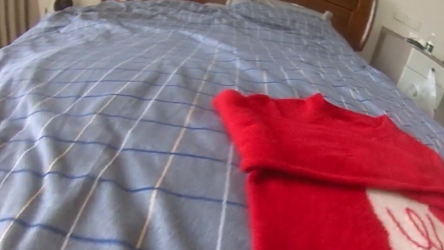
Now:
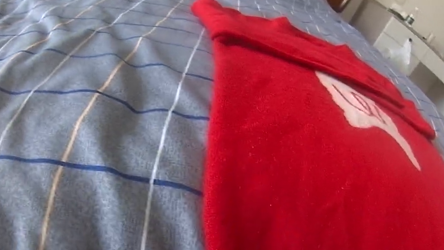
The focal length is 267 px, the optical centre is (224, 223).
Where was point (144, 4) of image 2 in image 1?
[157, 103]
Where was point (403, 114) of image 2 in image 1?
out of view
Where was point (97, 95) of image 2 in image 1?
out of view
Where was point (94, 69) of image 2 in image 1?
out of view
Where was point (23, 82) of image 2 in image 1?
out of view
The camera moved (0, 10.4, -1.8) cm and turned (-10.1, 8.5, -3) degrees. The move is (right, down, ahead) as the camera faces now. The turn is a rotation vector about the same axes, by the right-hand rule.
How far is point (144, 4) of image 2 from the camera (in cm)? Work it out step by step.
Same point in image 1: (157, 103)
Lens distortion: too large to triangulate
Depth ≈ 25.2 cm
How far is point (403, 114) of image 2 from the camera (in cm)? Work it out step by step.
Same point in image 1: out of view, so can't triangulate
Depth ≈ 29.4 cm
